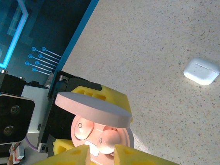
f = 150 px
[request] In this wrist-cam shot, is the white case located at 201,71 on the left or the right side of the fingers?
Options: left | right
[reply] right
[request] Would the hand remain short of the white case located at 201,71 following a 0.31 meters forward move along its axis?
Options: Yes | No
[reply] No
